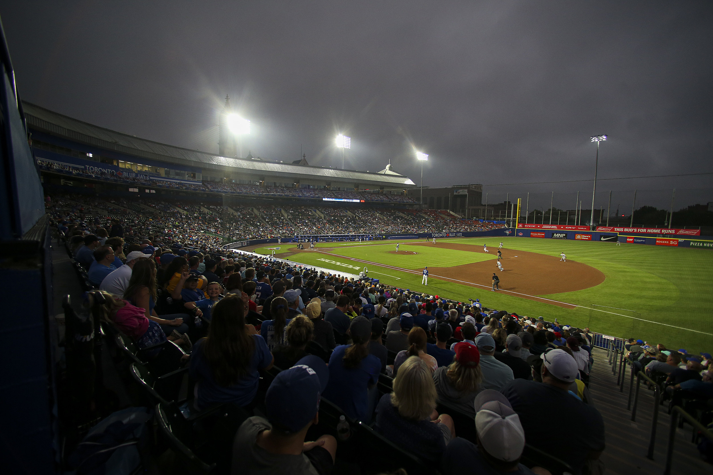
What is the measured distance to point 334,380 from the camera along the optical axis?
330 centimetres

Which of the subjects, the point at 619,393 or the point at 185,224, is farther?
the point at 185,224

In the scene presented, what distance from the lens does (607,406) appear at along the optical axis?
656 centimetres

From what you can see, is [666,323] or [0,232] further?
[666,323]

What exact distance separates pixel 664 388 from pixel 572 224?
8732 centimetres

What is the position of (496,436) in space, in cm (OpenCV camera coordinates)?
(95, 135, 196)

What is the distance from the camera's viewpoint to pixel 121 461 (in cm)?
246

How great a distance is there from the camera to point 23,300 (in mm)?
1815

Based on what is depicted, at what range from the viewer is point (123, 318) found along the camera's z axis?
151 inches

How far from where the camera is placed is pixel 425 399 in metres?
2.48

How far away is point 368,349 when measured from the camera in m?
3.62

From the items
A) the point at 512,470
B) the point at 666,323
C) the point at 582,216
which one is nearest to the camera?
the point at 512,470

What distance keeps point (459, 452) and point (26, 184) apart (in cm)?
708

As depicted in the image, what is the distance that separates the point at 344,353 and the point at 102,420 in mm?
2396

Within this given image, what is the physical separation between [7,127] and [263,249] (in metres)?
37.3

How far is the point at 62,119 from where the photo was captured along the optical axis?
38719 mm

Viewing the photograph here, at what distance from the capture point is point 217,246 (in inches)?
1422

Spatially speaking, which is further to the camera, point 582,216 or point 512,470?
point 582,216

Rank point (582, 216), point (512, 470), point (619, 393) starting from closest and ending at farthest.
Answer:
point (512, 470), point (619, 393), point (582, 216)

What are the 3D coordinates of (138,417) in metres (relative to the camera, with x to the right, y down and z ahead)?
(-2.12, 1.75, 2.80)

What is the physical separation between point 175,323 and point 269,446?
3.85 m

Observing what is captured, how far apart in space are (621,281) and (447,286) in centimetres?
1533

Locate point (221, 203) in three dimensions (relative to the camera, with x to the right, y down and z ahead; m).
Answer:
(-27.16, -6.74, 57.84)
